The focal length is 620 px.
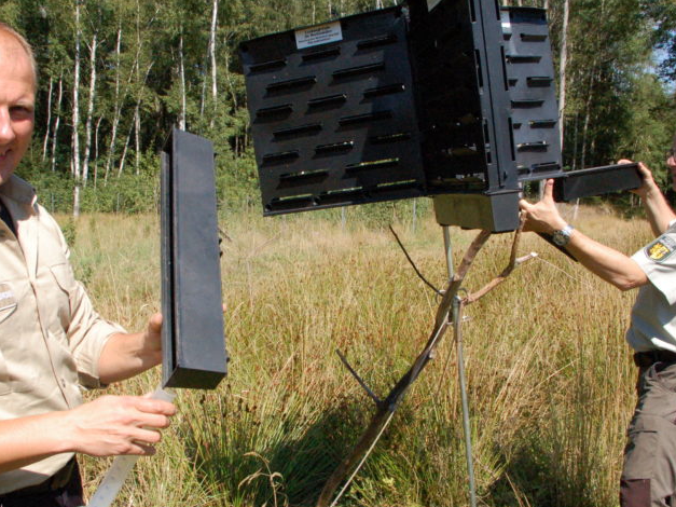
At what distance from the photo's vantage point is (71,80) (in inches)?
970

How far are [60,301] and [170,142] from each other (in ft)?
1.66

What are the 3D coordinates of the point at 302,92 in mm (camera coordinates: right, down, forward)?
(-105, -468, 1811)

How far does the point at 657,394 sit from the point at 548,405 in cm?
101

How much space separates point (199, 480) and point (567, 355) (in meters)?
2.37

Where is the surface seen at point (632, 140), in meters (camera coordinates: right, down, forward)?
(13.07, -5.01, 28.68)

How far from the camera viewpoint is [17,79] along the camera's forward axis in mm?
1285

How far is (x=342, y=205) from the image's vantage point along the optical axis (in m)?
1.87

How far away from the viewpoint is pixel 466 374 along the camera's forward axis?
11.1ft

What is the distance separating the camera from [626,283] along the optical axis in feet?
8.20

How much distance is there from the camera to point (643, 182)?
2508 mm

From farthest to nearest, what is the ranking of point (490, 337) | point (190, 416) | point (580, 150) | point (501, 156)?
1. point (580, 150)
2. point (490, 337)
3. point (190, 416)
4. point (501, 156)

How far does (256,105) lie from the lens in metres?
1.83

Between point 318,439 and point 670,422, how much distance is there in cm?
159

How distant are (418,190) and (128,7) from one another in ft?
81.1

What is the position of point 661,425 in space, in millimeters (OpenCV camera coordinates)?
(1256, 671, 2494)

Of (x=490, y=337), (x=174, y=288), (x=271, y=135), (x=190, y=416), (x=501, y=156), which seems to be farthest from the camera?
(x=490, y=337)

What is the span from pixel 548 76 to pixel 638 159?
26902 millimetres

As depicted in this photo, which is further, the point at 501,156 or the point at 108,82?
the point at 108,82

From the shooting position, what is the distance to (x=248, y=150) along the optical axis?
2473cm

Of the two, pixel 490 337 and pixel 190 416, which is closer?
pixel 190 416

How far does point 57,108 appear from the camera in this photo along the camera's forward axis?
26865 millimetres
